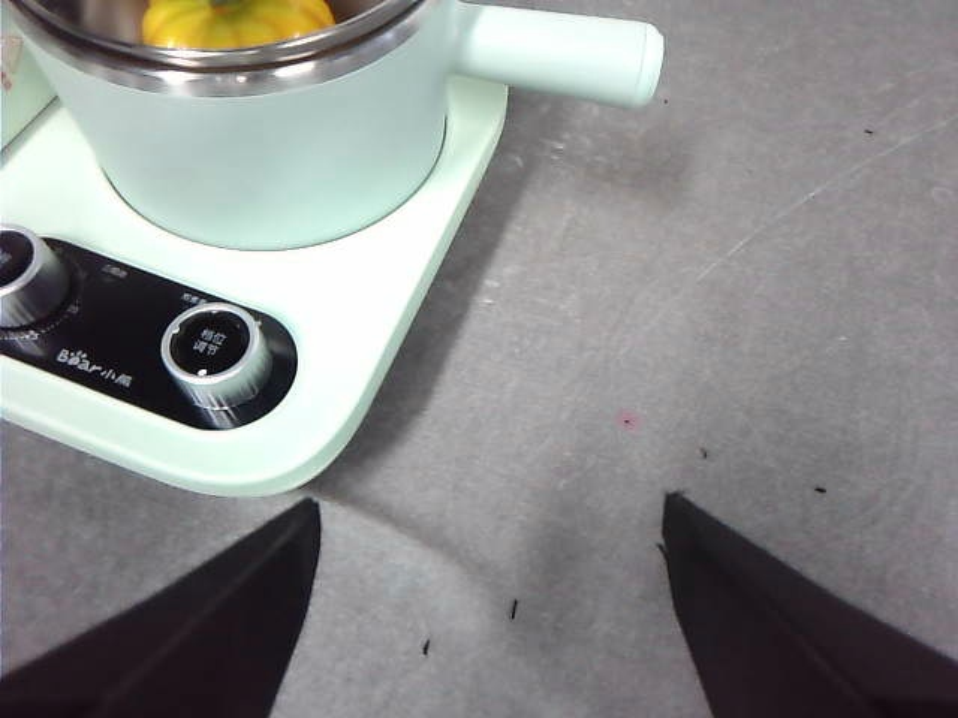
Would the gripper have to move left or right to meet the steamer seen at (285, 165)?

left

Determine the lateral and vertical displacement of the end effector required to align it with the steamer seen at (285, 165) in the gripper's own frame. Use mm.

left by 73 mm, then up by 49 mm

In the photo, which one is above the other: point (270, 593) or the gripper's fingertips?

the gripper's fingertips

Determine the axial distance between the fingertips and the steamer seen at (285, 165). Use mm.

approx. 142 mm

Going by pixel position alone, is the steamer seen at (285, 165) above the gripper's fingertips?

yes

